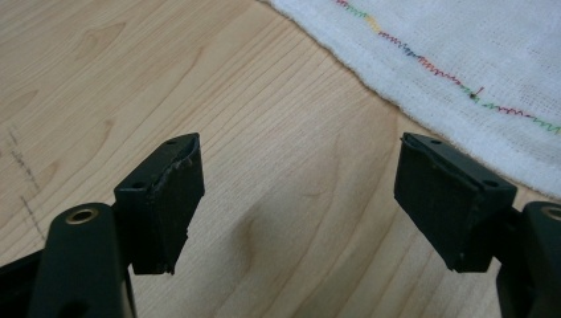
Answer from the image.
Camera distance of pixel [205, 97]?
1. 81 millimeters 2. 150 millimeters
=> 2.
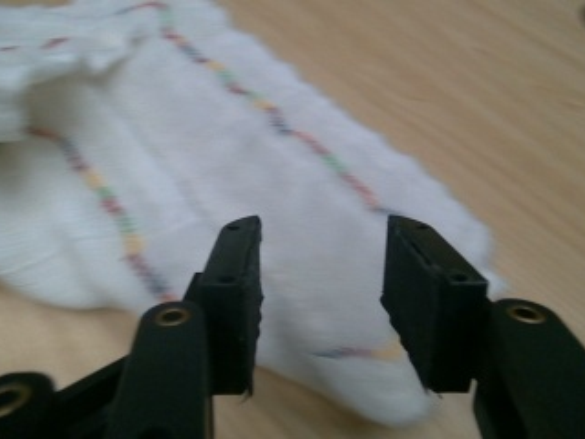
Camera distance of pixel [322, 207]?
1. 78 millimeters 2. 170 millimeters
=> 2.
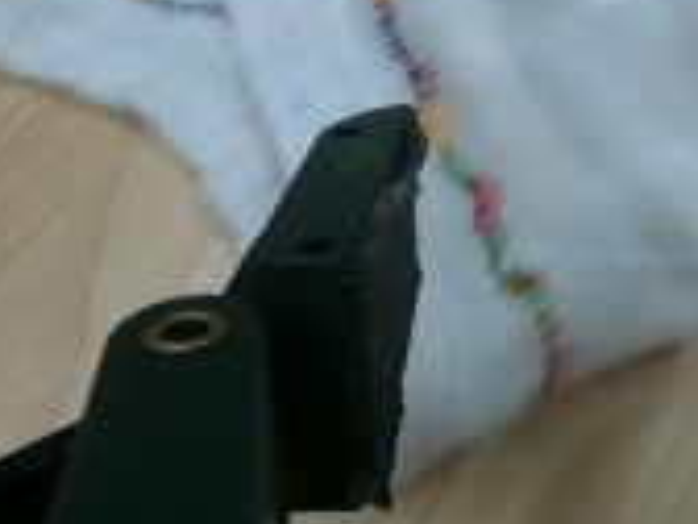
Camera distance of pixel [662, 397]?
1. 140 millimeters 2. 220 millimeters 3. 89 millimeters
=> 1.
